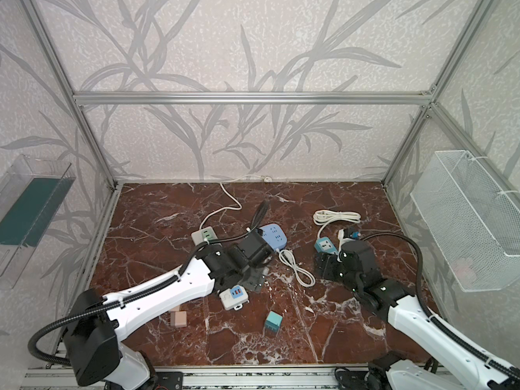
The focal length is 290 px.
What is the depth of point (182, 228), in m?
1.099
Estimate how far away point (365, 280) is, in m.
0.629
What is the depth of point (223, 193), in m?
1.182
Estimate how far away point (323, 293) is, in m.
0.932
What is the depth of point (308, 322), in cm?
87.2
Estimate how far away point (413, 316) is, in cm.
53.2
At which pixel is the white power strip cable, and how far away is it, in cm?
(225, 209), 115.0 cm
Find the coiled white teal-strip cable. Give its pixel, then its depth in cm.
(322, 217), 109.9 cm
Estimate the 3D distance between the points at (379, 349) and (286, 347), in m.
0.269
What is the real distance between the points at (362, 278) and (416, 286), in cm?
10.1
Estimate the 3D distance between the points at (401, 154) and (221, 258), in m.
0.956
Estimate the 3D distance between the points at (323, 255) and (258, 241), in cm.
25.7
